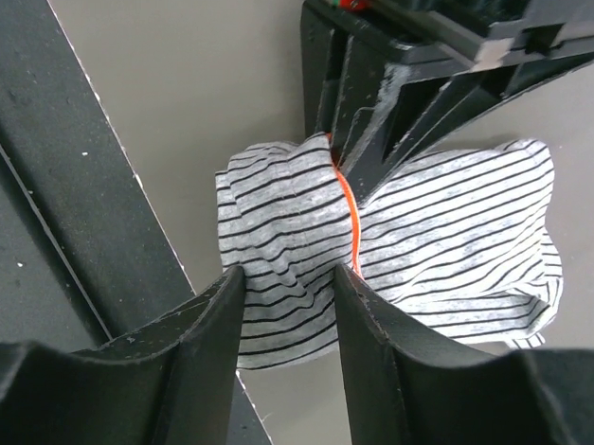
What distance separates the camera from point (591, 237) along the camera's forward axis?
9.77 inches

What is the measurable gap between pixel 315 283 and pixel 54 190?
107mm

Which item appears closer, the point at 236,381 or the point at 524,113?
the point at 236,381

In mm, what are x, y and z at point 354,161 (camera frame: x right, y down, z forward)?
(21, -22, 132)

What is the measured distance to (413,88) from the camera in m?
0.121

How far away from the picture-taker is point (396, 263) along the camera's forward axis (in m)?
0.174

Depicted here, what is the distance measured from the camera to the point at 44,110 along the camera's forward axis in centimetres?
13.9

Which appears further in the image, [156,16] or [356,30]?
[156,16]

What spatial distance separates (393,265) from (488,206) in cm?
6.0

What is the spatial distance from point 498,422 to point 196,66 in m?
0.149

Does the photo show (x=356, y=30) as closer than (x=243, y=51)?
Yes

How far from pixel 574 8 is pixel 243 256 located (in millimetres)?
123

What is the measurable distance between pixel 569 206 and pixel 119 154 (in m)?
0.264

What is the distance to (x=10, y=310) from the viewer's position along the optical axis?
127 mm

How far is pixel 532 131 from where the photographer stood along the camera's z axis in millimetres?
220

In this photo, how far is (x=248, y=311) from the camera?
14.7 cm

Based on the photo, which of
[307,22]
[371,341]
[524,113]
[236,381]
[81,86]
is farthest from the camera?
[524,113]

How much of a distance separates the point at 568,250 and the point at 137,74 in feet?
0.883

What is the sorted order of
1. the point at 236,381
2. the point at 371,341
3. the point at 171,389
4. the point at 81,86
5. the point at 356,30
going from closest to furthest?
the point at 171,389 < the point at 371,341 < the point at 356,30 < the point at 81,86 < the point at 236,381

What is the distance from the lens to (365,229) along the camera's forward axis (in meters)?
0.171

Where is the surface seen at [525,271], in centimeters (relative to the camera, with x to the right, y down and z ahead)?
(12.1, 2.6, 19.4)

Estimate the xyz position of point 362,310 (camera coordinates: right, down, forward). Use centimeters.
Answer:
(1.7, 2.3, 9.8)

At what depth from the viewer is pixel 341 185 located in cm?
13.6
